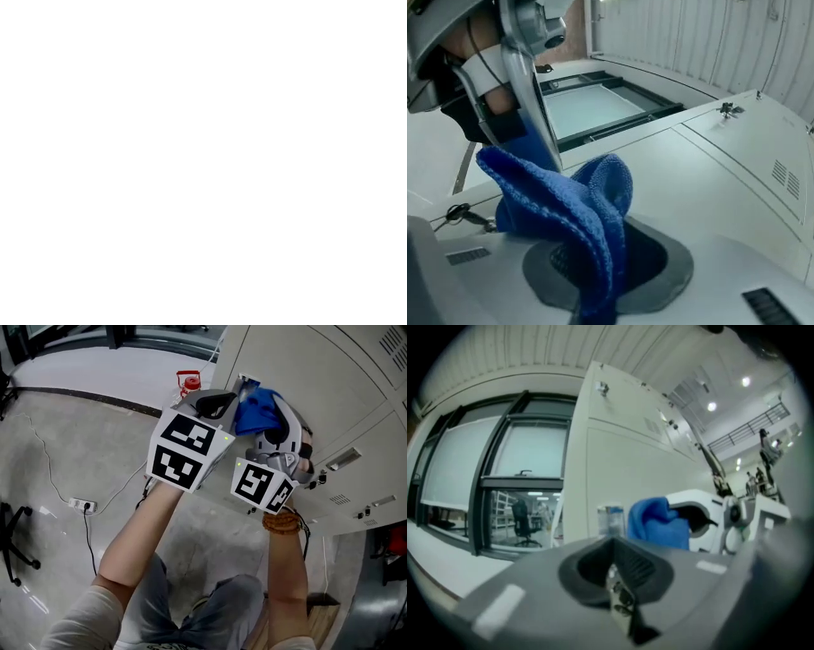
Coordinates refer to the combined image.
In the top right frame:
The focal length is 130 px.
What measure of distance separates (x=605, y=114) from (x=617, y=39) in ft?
8.166

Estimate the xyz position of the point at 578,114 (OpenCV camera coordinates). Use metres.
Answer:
(-0.472, -0.703, 1.870)

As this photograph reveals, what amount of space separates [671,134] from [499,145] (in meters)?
0.218

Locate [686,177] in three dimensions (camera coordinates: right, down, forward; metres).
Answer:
(0.089, 0.020, 0.148)

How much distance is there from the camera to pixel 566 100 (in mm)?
2206

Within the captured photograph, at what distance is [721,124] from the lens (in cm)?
22.4

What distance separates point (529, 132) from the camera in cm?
7.2

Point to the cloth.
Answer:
(568,202)

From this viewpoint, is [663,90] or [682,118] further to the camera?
[663,90]

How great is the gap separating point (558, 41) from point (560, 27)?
0.013m

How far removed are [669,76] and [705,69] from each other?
61.9cm

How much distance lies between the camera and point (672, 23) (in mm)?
1446

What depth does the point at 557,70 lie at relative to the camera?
2.741 meters

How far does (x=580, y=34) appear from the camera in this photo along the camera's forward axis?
2.860m

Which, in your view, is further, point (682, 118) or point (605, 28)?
point (605, 28)

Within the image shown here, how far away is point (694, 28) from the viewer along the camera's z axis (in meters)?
1.252

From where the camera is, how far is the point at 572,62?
10.145ft

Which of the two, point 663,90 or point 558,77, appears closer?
point 663,90
